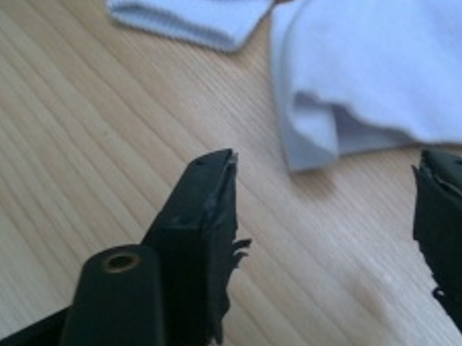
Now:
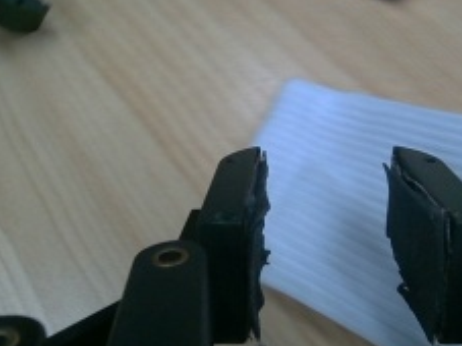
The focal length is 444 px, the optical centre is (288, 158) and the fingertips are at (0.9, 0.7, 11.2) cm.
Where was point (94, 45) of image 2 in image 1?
out of view
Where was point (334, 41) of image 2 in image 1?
[173, 95]
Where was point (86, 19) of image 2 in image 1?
out of view
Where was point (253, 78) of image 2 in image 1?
[94, 131]
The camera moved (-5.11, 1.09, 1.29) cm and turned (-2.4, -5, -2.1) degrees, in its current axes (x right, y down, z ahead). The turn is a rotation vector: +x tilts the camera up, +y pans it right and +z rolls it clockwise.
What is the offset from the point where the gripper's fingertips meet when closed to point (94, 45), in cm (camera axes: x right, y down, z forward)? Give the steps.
Same point in image 1: out of view, so can't triangulate
Depth by eye: about 19.8 cm
Right of the camera = (x - centre x) * depth / focal length = (94 - 288) * 19.8 / 444 = -8.7 cm
Down from the camera = (y - centre y) * depth / focal length = (45 - 158) * 19.8 / 444 = -5.0 cm
Offset = (right, down, depth) - fingertips = (-8.7, -5.0, 19.8) - (0.9, 0.7, 11.2) = (-9.6, -5.7, 8.6) cm
Between the fingers? no
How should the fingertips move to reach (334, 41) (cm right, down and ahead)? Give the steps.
Same point in image 1: (173, 95)
Lens distortion: small
Corrected for the turn = (173, 95) rotated by (2.4, 5, 2.1) degrees = (216, 74)
Parallax in x = 216 - 334 = -118 px
Pixels from centre = 216 - 288 = -72 px
Depth = (focal length * move right - pixels from centre * move ahead) / parallax = (444 * (-5.11) - (-72) * 1.29) / (-118) = (-2268.84 - (-92.88)) / (-118) = -2175.96 / (-118) = 18.4 cm
Right of the camera = (x - centre x) * depth / focal length = (334 - 288) * 18.4 / 444 = 1.9 cm
Down from the camera = (y - centre y) * depth / focal length = (41 - 158) * 18.4 / 444 = -4.8 cm
Offset = (right, down, depth) - fingertips = (1.9, -4.8, 18.4) - (0.9, 0.7, 11.2) = (1.0, -5.5, 7.2) cm
Between the fingers? no
